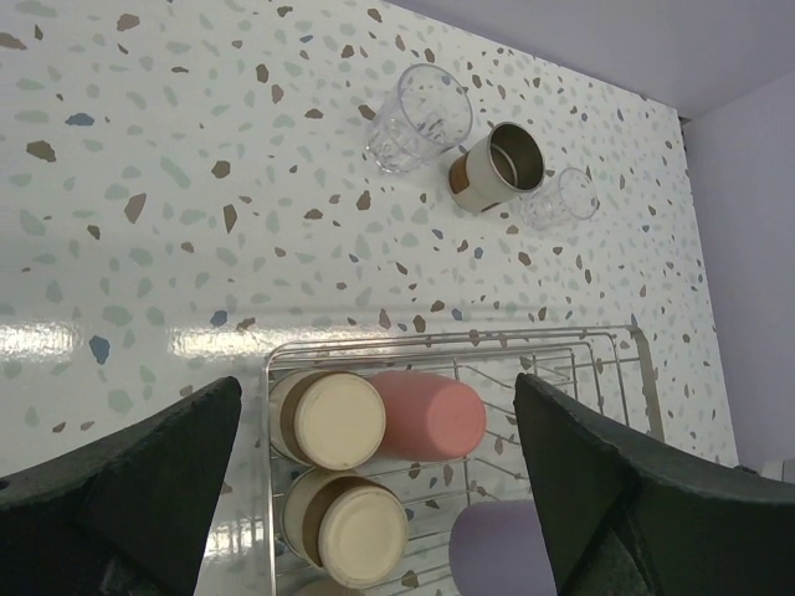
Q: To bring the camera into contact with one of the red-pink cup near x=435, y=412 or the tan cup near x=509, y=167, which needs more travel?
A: the tan cup
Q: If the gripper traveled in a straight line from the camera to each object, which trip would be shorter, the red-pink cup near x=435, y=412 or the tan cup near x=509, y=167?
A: the red-pink cup
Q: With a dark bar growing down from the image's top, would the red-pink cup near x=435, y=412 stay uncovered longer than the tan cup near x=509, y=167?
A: yes
